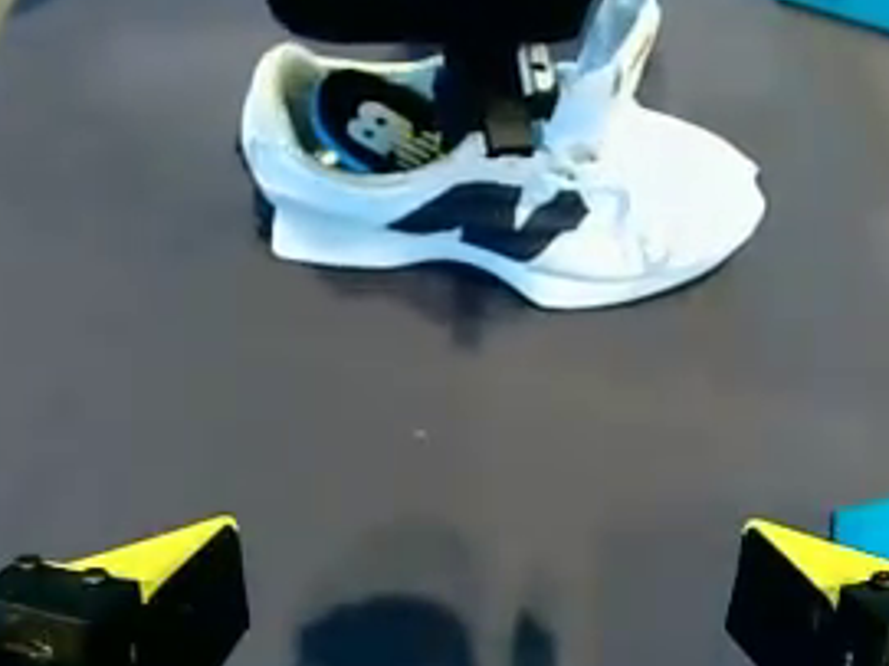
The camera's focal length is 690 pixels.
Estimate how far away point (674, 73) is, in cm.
46.8
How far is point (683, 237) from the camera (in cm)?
36.4
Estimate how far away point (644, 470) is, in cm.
36.1
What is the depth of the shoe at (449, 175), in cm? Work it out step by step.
Real size ≈ 24.3 cm
Endpoints: (270, 209), (699, 128)
Size in pixels = √((699 - 270)² + (209 - 128)²) = 437 px
Depth = focal length · real size / size in pixels = 690 · 24.3 / 437 = 38.4 cm
